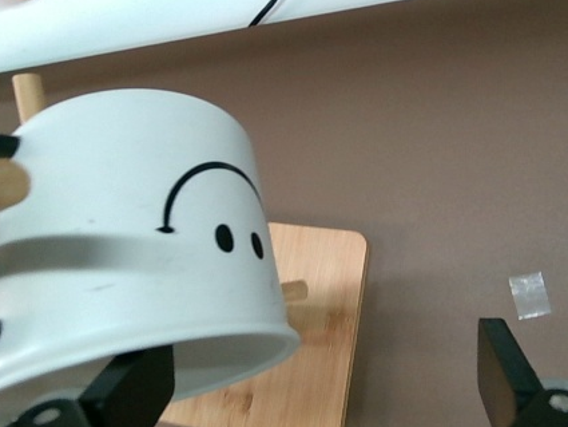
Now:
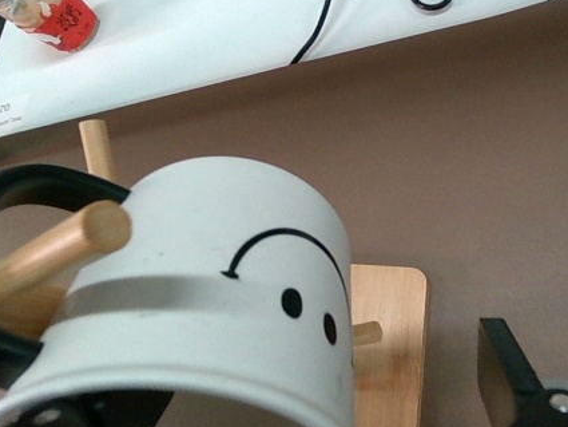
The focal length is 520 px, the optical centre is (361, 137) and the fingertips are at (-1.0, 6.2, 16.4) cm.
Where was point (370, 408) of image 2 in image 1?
[305, 362]
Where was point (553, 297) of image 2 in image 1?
[484, 265]
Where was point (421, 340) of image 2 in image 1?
[357, 300]
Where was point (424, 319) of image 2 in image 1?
[361, 280]
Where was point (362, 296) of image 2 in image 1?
[305, 257]
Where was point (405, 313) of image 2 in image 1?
[344, 274]
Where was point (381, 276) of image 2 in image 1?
[324, 238]
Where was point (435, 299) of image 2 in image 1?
[373, 261]
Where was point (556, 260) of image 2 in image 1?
[489, 230]
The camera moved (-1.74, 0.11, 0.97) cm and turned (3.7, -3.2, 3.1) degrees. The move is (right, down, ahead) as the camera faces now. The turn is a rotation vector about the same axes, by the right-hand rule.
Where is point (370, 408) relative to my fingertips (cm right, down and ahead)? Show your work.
Match in image 1: (305, 362)
Lens distortion: small
Without the rotation = (305, 362) rotated by (-3.7, 3.2, -3.1) degrees = (346, 404)
Shift in x = 346 - 370 = -24 px
Pixels from centre = 346 - 361 = -15 px
Depth = (focal length · move right - pixels from centre · move ahead) / shift = (520 · (-1.74) - (-15) · 0.97) / (-24) = (-904.8 - (-14.55)) / (-24) = -890.25 / (-24) = 37.1 cm
Right of the camera ≈ 0.7 cm
Down from the camera ≈ 19.5 cm
From the fingertips = (right, down, depth) - fingertips = (0.7, 19.5, 37.1) - (-1.0, 6.2, 16.4) = (1.7, 13.3, 20.7) cm
Is that point where the fingertips would close? no
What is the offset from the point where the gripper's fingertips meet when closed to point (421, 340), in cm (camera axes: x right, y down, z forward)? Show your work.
Match in image 1: (357, 300)
Lens distortion: small
Without the rotation = (357, 300) rotated by (-3.7, 3.2, -3.1) degrees = (396, 337)
Shift in x = 396 - 421 = -25 px
Pixels from centre = 396 - 361 = 35 px
Depth = (focal length · move right - pixels from centre · move ahead) / shift = (520 · (-1.74) - 35 · 0.97) / (-25) = (-904.8 - 33.95) / (-25) = -938.75 / (-25) = 37.5 cm
Right of the camera = (x - centre x) · depth / focal length = (421 - 361) · 37.5 / 520 = 4.3 cm
Down from the camera = (y - centre y) · depth / focal length = (340 - 137) · 37.5 / 520 = 14.6 cm
From the fingertips = (right, down, depth) - fingertips = (4.3, 14.6, 37.5) - (-1.0, 6.2, 16.4) = (5.3, 8.4, 21.1) cm
Is that point where the fingertips would close? no
